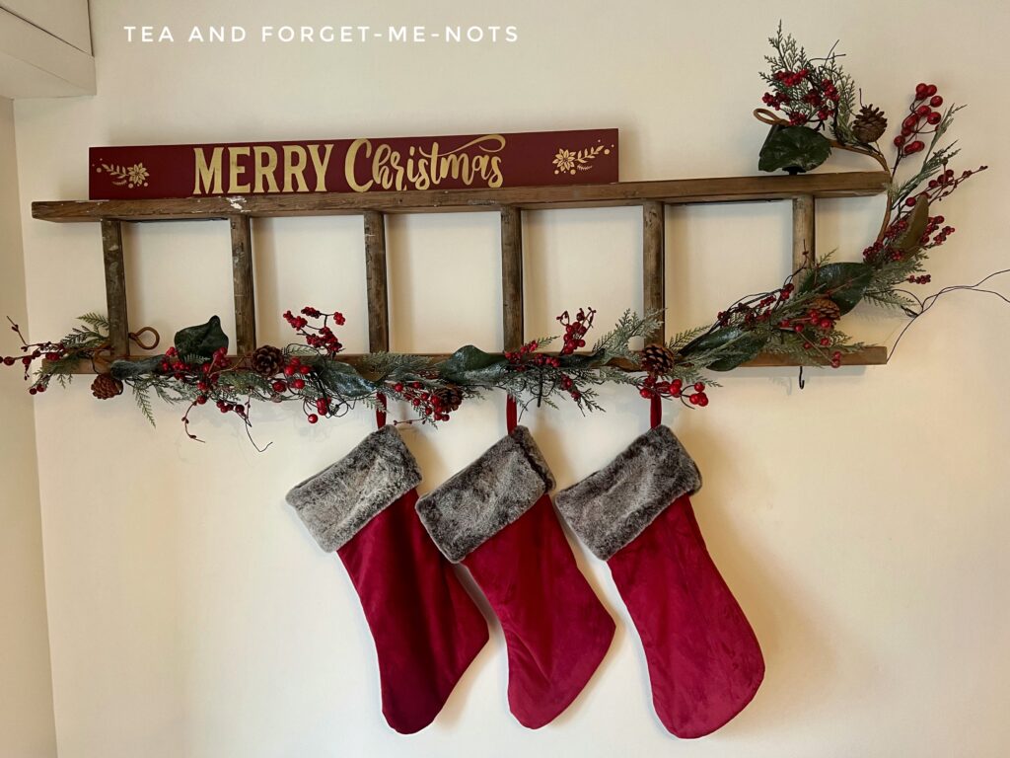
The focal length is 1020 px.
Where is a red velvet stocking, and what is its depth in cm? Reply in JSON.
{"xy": [670, 581], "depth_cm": 169.1}
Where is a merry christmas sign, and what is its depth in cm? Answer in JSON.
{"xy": [355, 166], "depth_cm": 169.4}
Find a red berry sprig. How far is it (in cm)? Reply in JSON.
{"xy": [804, 97], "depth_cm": 159.0}
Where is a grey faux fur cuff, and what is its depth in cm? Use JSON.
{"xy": [629, 492], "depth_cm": 170.1}
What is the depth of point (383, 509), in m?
1.723
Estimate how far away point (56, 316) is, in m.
1.796
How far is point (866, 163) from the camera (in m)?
1.673
